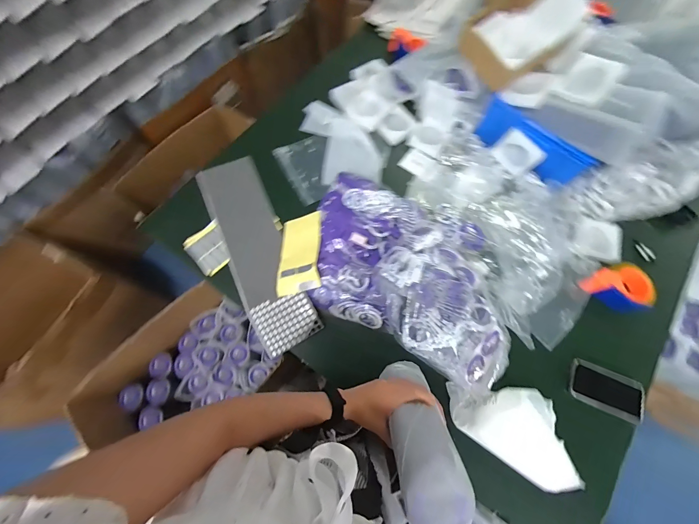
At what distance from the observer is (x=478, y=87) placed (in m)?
0.797

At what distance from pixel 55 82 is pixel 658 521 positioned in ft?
8.233

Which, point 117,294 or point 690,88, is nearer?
point 690,88

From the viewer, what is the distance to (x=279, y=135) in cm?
123.3

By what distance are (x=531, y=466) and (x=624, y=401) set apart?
28.0 cm

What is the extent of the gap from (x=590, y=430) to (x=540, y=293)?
0.315 m

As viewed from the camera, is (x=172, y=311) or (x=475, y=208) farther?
(x=172, y=311)

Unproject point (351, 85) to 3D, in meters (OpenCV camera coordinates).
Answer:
(0.005, -0.521, 0.878)

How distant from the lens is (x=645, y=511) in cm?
118.2

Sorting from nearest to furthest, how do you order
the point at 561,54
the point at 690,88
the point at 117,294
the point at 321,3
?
the point at 690,88, the point at 561,54, the point at 117,294, the point at 321,3

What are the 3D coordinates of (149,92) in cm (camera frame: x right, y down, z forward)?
(-70.9, -60.2, 105.5)

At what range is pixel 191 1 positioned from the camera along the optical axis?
41.28 inches

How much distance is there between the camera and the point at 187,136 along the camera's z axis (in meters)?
1.147

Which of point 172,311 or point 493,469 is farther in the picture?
point 172,311

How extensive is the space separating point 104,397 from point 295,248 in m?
0.784

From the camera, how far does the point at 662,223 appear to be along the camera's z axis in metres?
0.906

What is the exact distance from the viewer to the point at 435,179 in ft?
2.716

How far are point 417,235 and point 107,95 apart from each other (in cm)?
108.5

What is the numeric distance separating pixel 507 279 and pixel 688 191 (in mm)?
441

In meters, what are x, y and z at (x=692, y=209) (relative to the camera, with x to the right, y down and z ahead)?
(0.958, -0.146, 0.830)

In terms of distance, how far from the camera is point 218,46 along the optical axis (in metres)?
1.193

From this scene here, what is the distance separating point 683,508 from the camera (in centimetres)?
109.5

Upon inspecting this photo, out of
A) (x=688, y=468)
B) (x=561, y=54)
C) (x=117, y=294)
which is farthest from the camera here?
(x=688, y=468)
